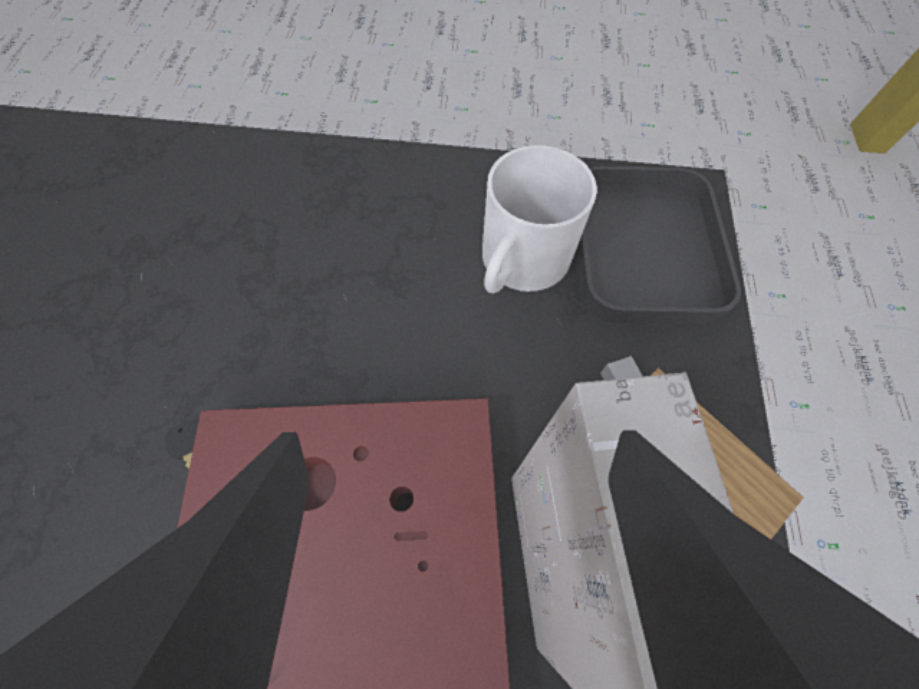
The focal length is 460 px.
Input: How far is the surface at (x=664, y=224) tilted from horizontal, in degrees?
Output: approx. 0°
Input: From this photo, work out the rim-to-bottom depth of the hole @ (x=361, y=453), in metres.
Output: approx. 0.006 metres
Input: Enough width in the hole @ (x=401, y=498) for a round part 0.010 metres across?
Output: yes
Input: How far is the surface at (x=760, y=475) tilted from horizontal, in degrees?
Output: approx. 0°
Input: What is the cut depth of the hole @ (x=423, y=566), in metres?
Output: approx. 0.005 metres
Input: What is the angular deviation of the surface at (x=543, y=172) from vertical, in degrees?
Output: approx. 0°
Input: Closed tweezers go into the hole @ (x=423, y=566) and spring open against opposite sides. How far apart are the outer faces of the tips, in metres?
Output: approx. 0.007 metres
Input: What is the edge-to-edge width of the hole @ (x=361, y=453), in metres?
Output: approx. 0.011 metres
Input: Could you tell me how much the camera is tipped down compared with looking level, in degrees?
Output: approx. 65°
